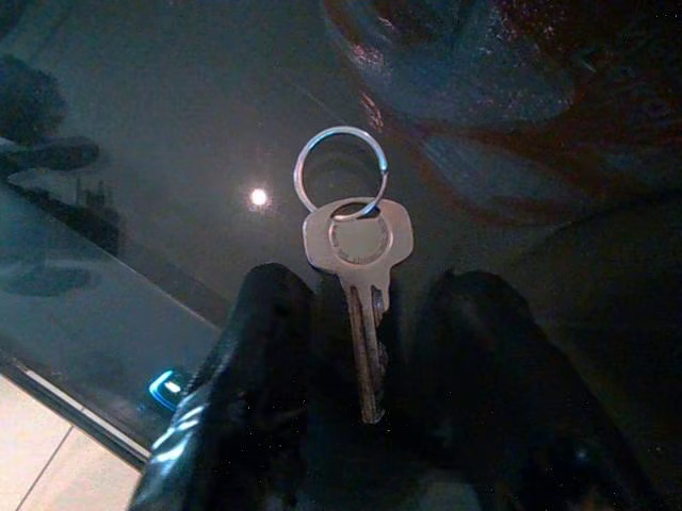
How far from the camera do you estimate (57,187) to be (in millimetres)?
127

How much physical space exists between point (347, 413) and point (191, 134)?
89mm

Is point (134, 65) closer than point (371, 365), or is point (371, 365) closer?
point (371, 365)

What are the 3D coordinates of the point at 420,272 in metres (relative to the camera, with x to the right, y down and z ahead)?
(0.021, 0.006, 0.114)

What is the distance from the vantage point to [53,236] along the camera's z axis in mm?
122

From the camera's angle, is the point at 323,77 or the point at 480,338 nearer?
the point at 480,338

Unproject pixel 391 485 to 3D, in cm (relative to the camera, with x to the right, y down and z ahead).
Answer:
(1.1, 5.5, 9.9)

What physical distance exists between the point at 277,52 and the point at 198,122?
0.031 m

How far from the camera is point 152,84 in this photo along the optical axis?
12.9 cm

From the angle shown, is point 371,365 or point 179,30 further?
point 179,30

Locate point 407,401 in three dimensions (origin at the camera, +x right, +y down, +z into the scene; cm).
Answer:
(1.6, 3.6, 10.2)

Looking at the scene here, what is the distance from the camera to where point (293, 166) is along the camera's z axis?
12.1 centimetres

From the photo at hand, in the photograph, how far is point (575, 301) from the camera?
4.26 inches

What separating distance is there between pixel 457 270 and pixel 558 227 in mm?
29

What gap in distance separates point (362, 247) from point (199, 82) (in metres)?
0.073

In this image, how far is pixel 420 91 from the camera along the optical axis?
11.7 cm

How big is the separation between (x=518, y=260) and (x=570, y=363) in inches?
1.85

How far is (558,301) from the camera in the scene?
110mm

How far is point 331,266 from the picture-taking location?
101 millimetres

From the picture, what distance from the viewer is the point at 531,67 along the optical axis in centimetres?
11.0
